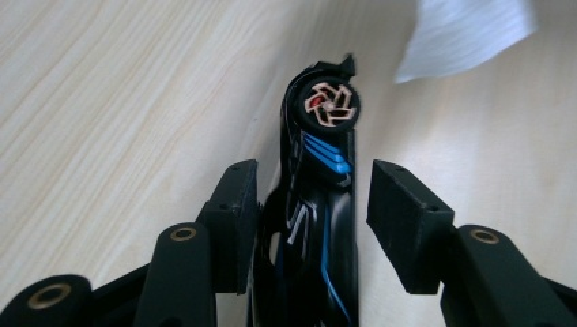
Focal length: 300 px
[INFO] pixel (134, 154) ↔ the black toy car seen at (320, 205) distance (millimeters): 130
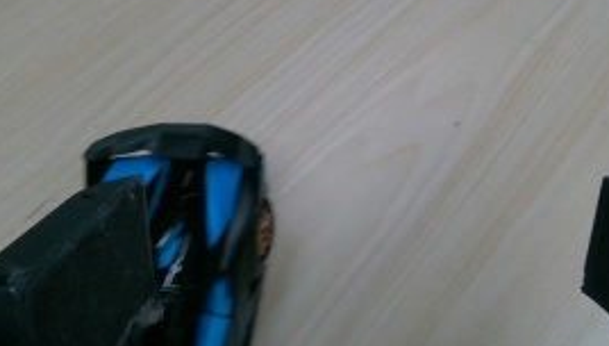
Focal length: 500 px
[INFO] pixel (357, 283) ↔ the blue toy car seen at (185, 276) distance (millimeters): 60
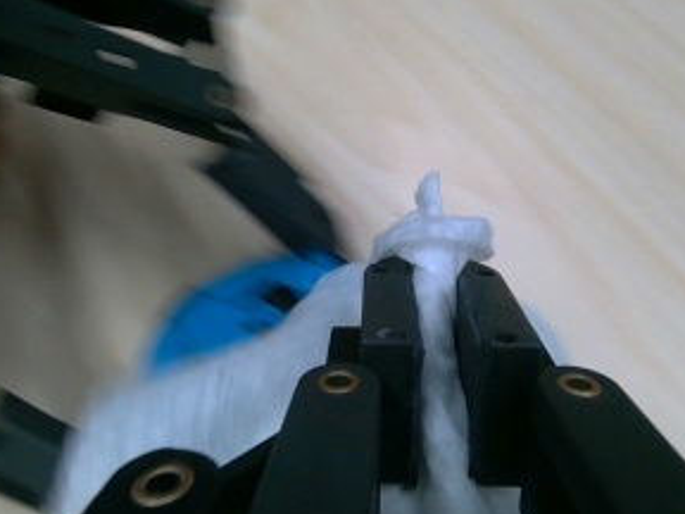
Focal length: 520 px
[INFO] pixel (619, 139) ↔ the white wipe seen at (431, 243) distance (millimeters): 122
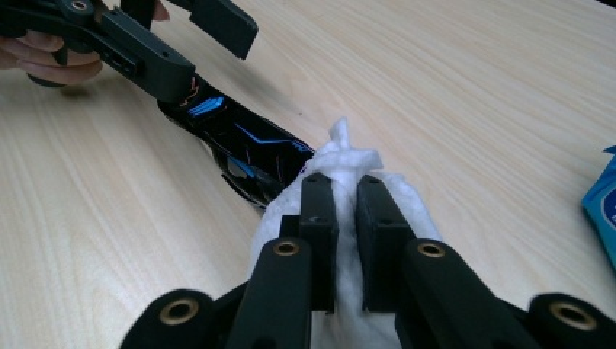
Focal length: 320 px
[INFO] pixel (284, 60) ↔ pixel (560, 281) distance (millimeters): 244
